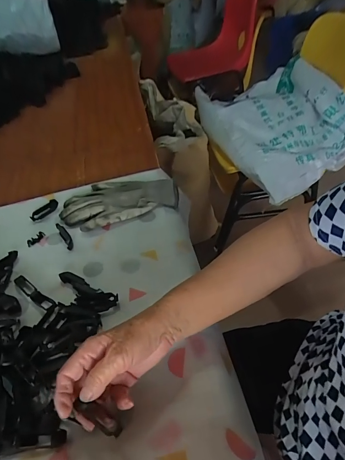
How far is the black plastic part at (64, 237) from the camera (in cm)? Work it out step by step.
Edges: (58, 223), (72, 249)
Physical span ≈ 5.2 cm
Span in pixels = √((72 − 58)² + (249 − 223)²) = 30 px
Focal length ≈ 320 px
Depth = focal length × physical span ÷ span in pixels = 320 × 5.2 ÷ 30 = 55.5 cm
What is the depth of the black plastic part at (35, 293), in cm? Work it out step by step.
Edges: (15, 278), (51, 307)
Physical span ≈ 7.0 cm
Span in pixels = √((51 − 15)² + (307 − 278)²) = 46 px
Depth = focal length × physical span ÷ span in pixels = 320 × 7.0 ÷ 46 = 48.7 cm
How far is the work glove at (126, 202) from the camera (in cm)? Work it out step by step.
Edges: (59, 216), (176, 186)
Physical span ≈ 22.6 cm
Span in pixels = √((176 − 59)² + (216 − 186)²) = 121 px
Depth = focal length × physical span ÷ span in pixels = 320 × 22.6 ÷ 121 = 59.8 cm
